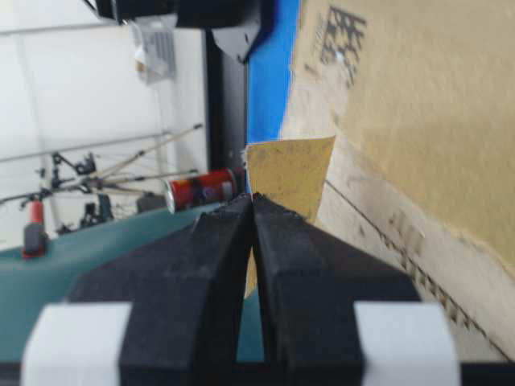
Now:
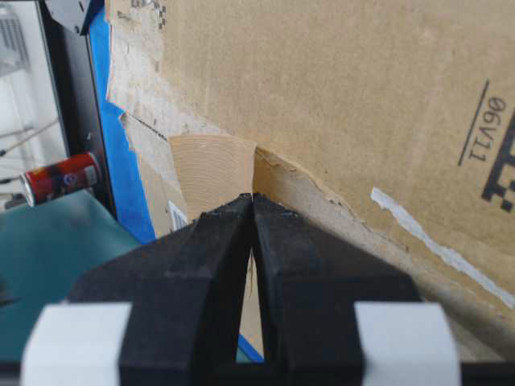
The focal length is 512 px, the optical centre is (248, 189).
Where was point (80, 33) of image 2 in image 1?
[240, 61]
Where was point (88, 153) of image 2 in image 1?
[227, 169]
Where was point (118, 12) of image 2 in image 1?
[305, 64]
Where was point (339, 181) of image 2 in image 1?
out of view
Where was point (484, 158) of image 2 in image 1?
out of view
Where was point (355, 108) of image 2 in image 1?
out of view
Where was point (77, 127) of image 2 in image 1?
[221, 144]
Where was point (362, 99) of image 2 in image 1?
out of view
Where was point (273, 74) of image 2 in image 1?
[470, 151]
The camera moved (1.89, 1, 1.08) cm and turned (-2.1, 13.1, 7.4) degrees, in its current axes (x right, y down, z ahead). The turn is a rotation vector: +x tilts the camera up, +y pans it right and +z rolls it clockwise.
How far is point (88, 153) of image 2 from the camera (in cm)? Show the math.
Same point in image 1: (227, 169)
Lens distortion: small
Without the rotation = (227, 169) rotated by (2.1, -13.1, -7.4) degrees = (103, 160)
Shift in x = 103 - 88 = 15 px
Pixels from centre = 103 - 248 = -145 px
Depth = (focal length * move right - pixels from centre * move ahead) / shift = (512 * 1.89 - (-145) * 1.08) / 15 = (967.68 - (-156.6)) / 15 = 1124.28 / 15 = 75.0 cm
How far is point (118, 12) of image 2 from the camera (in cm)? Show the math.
Same point in image 1: (305, 64)
Lens distortion: small
Without the rotation = (305, 64) rotated by (2.1, -13.1, -7.4) degrees = (170, 45)
Shift in x = 170 - 118 = 52 px
Pixels from centre = 170 - 248 = -78 px
Depth = (focal length * move right - pixels from centre * move ahead) / shift = (512 * 1.89 - (-78) * 1.08) / 52 = (967.68 - (-84.24)) / 52 = 1051.92 / 52 = 20.2 cm
